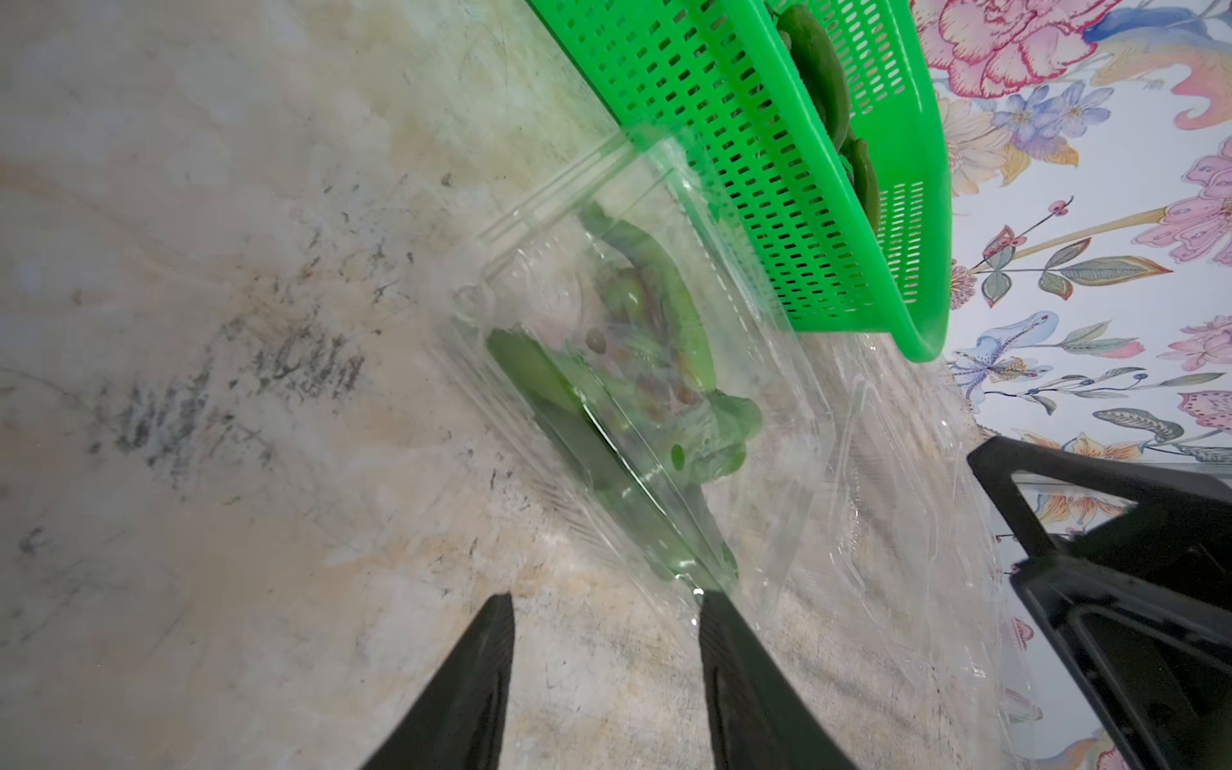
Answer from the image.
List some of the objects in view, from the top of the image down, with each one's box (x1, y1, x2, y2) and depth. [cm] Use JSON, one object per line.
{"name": "green plastic basket", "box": [529, 0, 951, 362], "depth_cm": 18.6}
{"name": "green pepper", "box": [778, 4, 851, 150], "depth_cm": 27.4}
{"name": "green pepper", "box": [842, 139, 881, 232], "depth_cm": 31.2}

